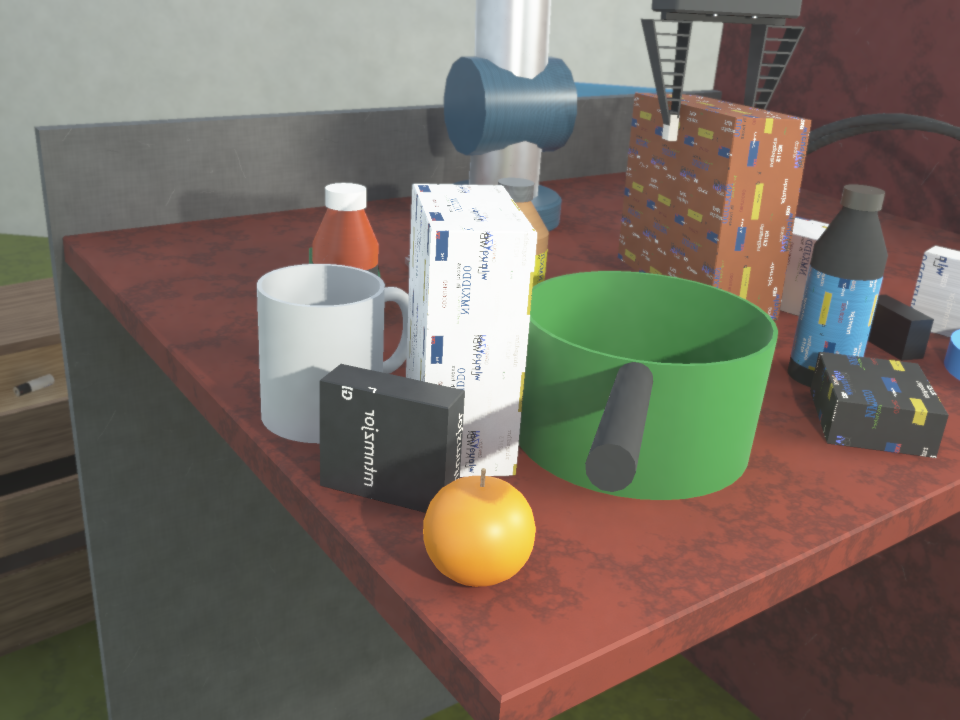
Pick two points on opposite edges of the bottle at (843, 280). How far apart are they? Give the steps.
True size ≈ 13.1 cm
Endpoints: (826, 351), (866, 186)
Apparent size = √((866 - 826)² + (351 - 186)²) = 170 px
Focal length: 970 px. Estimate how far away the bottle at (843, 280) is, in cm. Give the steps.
Distance from the camera = focal length · true size / apparent size = 970 · 13.1 / 170 = 74.7 cm
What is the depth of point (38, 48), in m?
3.586
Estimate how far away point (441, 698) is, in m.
1.671
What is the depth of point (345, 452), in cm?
58.6
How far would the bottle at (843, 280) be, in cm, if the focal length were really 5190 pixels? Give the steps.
Distance from the camera = focal length · true size / apparent size = 5190 · 13.1 / 170 = 399.9 cm
